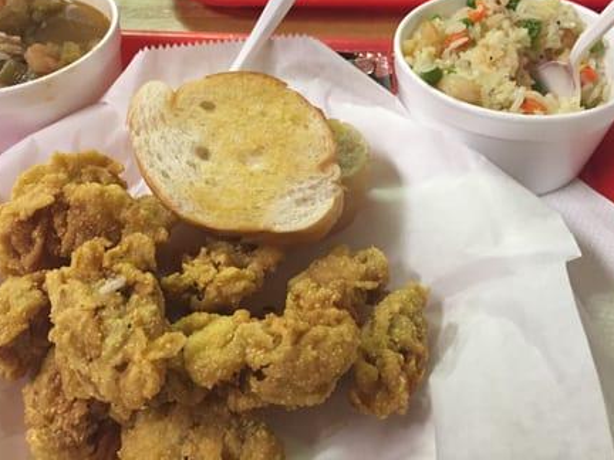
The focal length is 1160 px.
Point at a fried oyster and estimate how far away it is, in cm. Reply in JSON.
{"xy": [287, 337], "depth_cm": 41.4}
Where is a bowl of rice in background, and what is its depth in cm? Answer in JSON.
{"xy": [499, 83], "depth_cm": 51.6}
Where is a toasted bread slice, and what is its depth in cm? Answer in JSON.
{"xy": [239, 156], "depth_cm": 48.9}
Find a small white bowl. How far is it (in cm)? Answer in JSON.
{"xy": [519, 134], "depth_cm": 49.7}
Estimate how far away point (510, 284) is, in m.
0.46
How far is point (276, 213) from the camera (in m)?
0.47
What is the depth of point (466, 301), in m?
0.46
